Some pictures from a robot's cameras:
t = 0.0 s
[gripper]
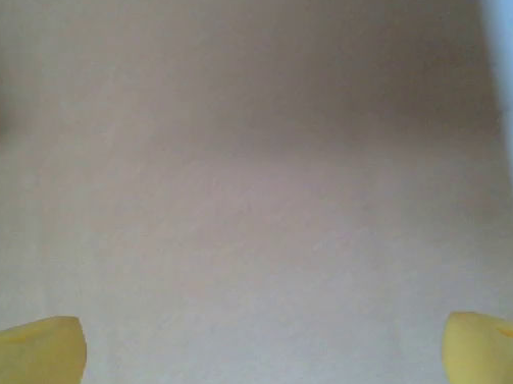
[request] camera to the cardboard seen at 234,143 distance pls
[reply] 0.186 m
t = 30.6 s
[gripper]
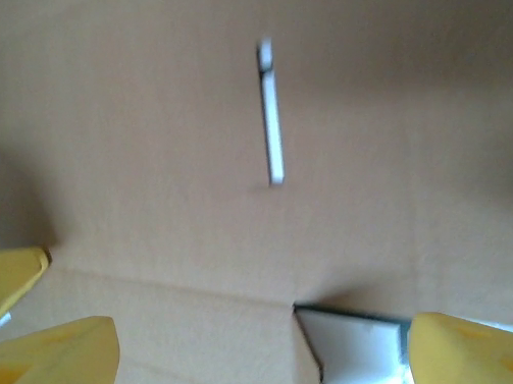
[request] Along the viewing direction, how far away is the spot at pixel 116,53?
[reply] 0.215 m
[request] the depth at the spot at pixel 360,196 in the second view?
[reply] 0.151 m
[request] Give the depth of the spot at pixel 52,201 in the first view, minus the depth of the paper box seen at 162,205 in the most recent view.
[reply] 0.036 m
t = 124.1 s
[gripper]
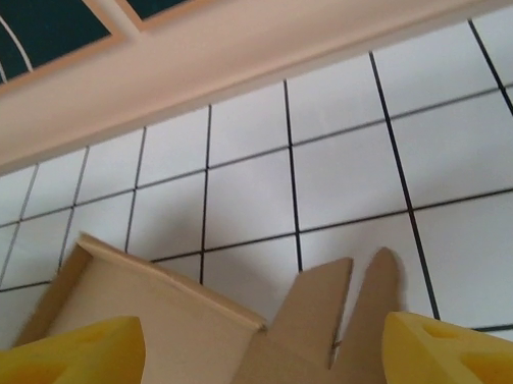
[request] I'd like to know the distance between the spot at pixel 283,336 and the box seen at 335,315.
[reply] 0.046 m
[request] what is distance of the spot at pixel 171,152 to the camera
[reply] 0.493 m
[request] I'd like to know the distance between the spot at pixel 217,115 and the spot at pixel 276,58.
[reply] 0.101 m
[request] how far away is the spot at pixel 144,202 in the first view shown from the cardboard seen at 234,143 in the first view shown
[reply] 0.062 m
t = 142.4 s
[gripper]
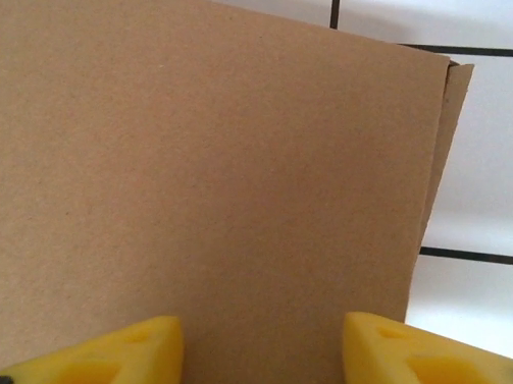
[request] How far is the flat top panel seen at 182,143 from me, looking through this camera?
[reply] 0.114 m
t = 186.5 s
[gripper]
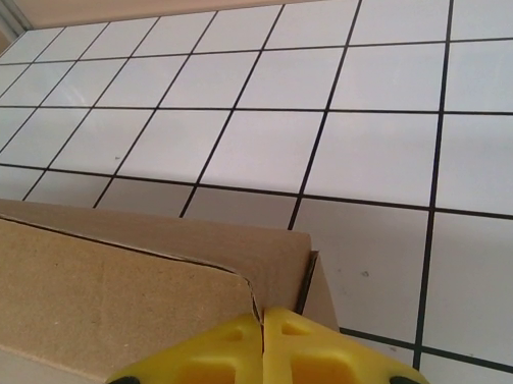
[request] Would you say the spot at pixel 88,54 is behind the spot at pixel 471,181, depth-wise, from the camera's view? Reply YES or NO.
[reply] YES
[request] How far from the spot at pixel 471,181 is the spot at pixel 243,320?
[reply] 0.267 m
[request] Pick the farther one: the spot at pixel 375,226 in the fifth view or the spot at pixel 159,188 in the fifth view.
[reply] the spot at pixel 159,188 in the fifth view
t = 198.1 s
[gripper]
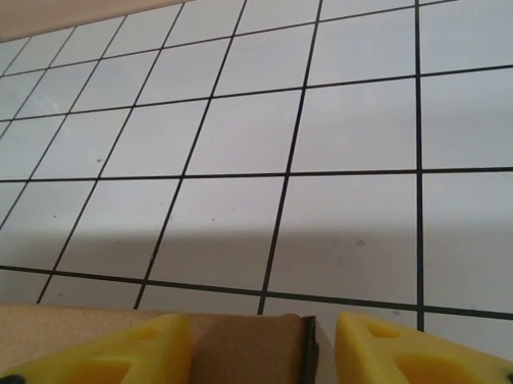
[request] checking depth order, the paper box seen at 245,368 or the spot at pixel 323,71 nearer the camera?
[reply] the paper box seen at 245,368
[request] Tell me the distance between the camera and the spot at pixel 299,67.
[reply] 0.397 m
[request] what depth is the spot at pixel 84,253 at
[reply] 0.353 m
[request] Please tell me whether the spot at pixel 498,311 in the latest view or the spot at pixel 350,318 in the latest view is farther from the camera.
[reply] the spot at pixel 498,311 in the latest view
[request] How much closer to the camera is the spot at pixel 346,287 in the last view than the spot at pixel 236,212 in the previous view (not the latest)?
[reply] 0.077 m
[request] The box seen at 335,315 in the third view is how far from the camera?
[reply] 0.314 m
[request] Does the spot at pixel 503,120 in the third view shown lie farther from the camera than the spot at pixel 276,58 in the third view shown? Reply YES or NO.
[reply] NO
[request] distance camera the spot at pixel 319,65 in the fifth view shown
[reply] 0.425 m
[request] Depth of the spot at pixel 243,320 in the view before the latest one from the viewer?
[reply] 0.085 m
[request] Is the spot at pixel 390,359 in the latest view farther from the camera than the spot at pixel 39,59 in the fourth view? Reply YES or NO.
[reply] NO
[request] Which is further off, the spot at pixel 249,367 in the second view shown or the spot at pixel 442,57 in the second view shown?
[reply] the spot at pixel 249,367 in the second view shown
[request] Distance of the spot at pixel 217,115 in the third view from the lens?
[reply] 0.491 m
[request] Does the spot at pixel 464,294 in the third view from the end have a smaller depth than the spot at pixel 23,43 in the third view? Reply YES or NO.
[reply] YES
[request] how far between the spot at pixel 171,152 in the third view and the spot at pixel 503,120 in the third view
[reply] 0.349 m
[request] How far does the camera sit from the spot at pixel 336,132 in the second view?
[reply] 0.152 m
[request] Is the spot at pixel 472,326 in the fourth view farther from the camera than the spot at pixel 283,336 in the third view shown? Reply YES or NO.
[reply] NO
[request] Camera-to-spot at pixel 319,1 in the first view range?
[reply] 0.164 m
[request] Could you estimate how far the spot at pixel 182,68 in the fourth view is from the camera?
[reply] 0.118 m
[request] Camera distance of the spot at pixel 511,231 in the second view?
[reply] 0.125 m
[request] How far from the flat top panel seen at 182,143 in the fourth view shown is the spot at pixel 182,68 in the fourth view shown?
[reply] 0.023 m
